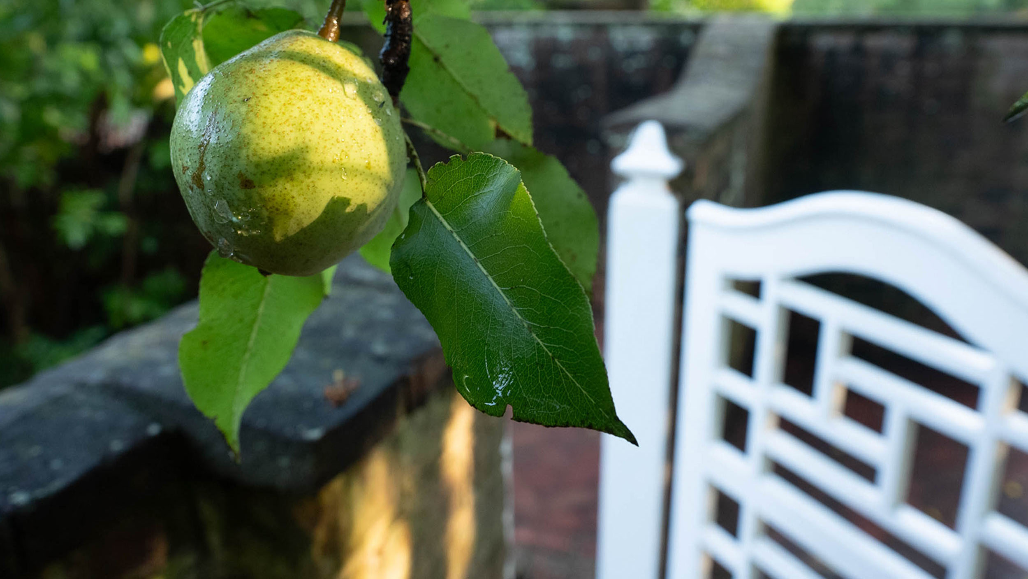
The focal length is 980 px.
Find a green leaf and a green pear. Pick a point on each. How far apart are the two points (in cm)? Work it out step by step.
Green leaf: at (502, 299), depth ≈ 26.1 cm
Green pear: at (290, 153), depth ≈ 26.0 cm
Offset across the image ≈ 6.8 cm
Depth offset = 26.1 - 26.0 = 0.1 cm
Straight-line distance = sqrt(offset across the image^2 + depth offset^2) = sqrt(6.8^2 + 0.1^2) = 6.8 cm
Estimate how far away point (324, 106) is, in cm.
26.6
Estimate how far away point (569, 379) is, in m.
0.252
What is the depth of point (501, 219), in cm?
26.2
